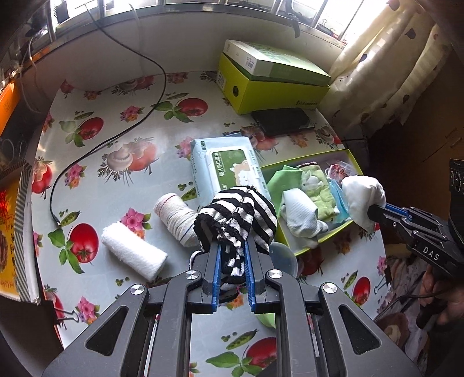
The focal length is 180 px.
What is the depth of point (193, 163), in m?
0.27
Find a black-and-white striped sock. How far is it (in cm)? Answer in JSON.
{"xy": [241, 215], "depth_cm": 11.3}
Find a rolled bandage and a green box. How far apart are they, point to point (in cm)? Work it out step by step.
Rolled bandage: at (177, 215), depth ≈ 22.6 cm
Green box: at (273, 78), depth ≈ 30.0 cm
Gap in the image plane ≈ 30.6 cm
Depth gap = 30.0 − 22.6 = 7.4 cm
Straight-line distance = √(gap in the image plane² + depth gap²) = √(30.6² + 7.4²) = 31.5 cm
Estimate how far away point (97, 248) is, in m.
0.22
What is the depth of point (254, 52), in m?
0.27
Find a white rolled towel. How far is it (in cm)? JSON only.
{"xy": [133, 252], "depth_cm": 20.9}
